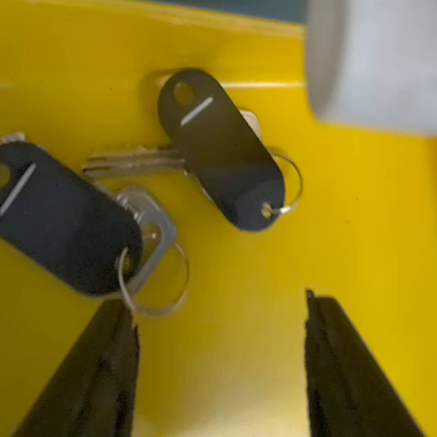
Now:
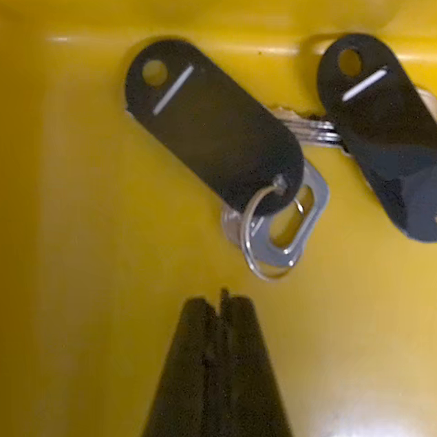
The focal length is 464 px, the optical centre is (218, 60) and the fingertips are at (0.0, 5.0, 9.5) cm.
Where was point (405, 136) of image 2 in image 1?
[233, 158]
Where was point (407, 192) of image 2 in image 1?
[236, 200]
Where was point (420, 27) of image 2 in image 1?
[241, 59]
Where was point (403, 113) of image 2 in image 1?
[230, 136]
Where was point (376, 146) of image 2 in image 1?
[210, 167]
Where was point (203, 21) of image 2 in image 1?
[48, 66]
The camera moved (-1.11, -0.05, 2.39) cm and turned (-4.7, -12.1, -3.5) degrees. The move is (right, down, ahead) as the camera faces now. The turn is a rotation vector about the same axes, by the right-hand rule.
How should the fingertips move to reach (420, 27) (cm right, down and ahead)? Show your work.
Same point in image 1: (241, 59)
Lens distortion: small
Corrected for the turn = (241, 59) rotated by (4.7, 12.1, 3.5) degrees = (343, 25)
Disparity in x = 343 − 420 = -77 px
Pixels from centre = 343 − 218 = 125 px
Depth = (focal length × move right − pixels from centre × move ahead) ÷ disparity = (464 × (-1.11) − 125 × 2.39) ÷ (-77) = (-515.04 − 298.75) ÷ (-77) = -813.79 ÷ (-77) = 10.6 cm
Right of the camera = (x − centre x) × depth ÷ focal length = (420 − 218) × 10.6 ÷ 464 = 4.6 cm
Down from the camera = (y − centre y) × depth ÷ focal length = (27 − 60) × 10.6 ÷ 464 = -0.8 cm
Offset = (right, down, depth) − fingertips = (4.6, -0.8, 10.6) − (0.0, 5.0, 9.5) = (4.6, -5.8, 1.1) cm
If I closed now, would that point be between the fingertips? no
